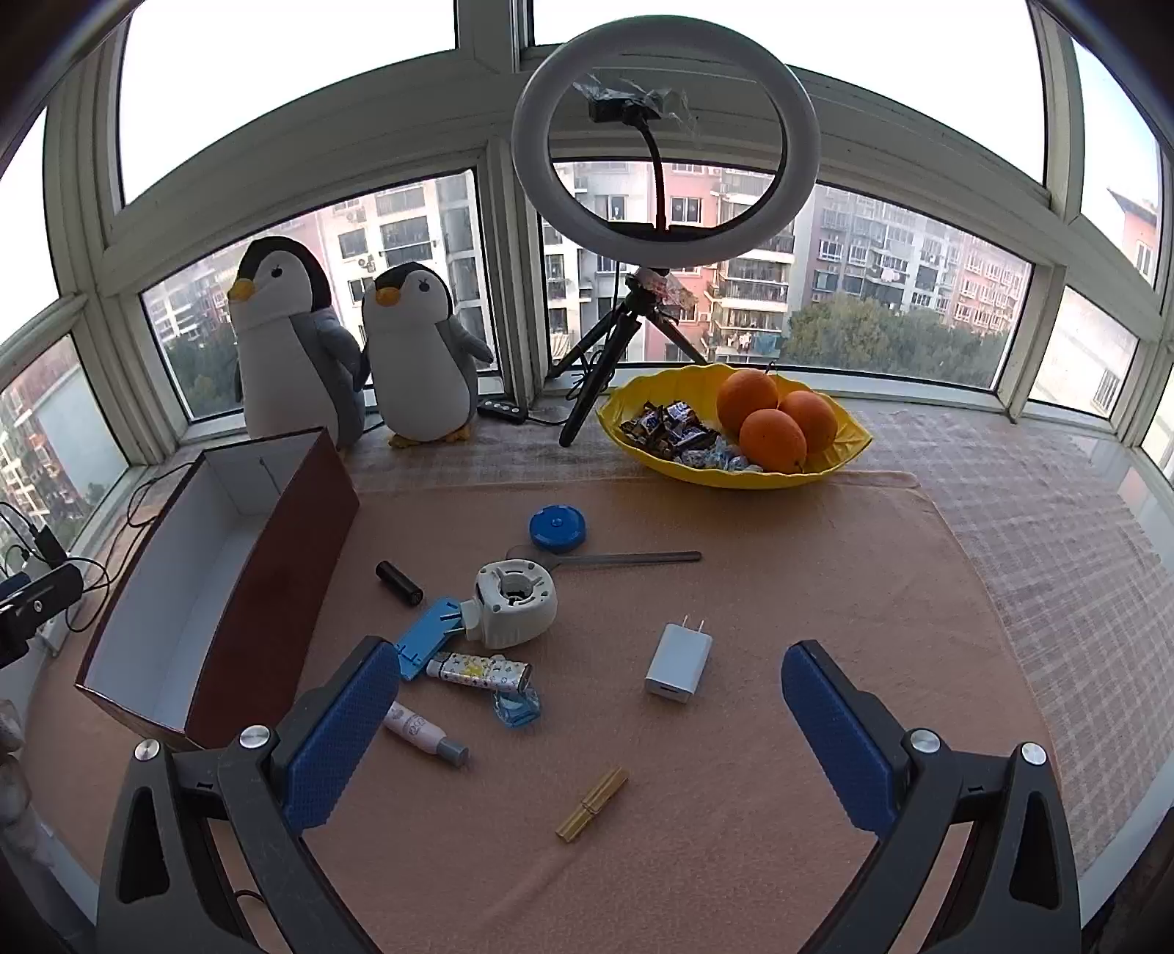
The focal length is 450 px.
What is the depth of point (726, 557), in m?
0.384
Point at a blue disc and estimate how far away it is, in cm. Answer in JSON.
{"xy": [558, 527], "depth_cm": 40.0}
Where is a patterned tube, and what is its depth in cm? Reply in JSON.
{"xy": [481, 674], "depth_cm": 28.8}
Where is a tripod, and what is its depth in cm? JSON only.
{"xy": [621, 333], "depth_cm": 46.0}
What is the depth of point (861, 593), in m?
0.345
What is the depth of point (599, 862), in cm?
21.2
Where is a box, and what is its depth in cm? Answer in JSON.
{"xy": [294, 558], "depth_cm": 31.7}
